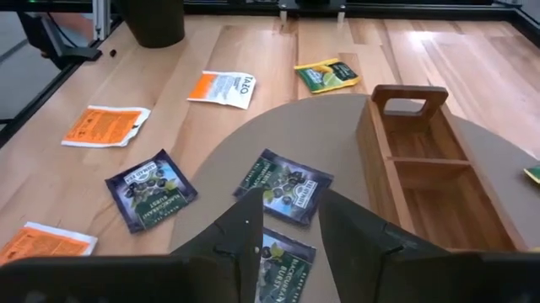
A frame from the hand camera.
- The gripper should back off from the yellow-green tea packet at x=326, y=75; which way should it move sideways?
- left
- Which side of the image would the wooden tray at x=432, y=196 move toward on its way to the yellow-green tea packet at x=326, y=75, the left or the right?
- left
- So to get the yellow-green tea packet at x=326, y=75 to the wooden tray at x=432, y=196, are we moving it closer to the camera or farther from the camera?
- closer
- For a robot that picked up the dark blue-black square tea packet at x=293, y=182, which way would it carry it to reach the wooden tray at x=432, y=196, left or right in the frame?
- right
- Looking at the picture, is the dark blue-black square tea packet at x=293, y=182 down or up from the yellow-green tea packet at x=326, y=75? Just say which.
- down
